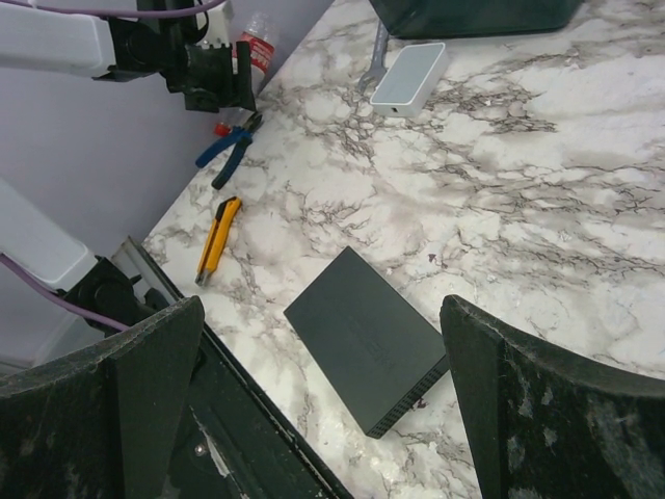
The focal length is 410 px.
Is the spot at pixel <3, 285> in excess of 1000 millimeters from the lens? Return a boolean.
False
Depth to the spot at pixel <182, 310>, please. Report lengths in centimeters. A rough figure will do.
13 centimeters
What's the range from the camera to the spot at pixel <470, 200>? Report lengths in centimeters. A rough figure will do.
40 centimeters
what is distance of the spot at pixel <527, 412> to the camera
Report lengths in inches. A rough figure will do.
3 inches
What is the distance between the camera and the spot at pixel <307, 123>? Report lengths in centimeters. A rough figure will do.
63 centimeters
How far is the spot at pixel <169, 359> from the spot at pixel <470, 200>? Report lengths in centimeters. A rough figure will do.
35 centimeters
